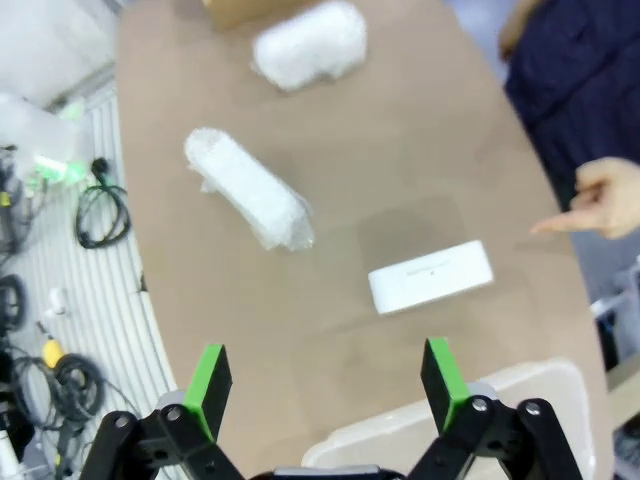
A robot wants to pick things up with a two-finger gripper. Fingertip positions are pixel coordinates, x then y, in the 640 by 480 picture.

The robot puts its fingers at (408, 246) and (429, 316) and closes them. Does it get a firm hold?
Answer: Yes

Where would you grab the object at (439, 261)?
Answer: [[419, 249], [436, 306]]

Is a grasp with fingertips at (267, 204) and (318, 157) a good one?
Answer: No

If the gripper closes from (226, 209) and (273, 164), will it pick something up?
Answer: Yes

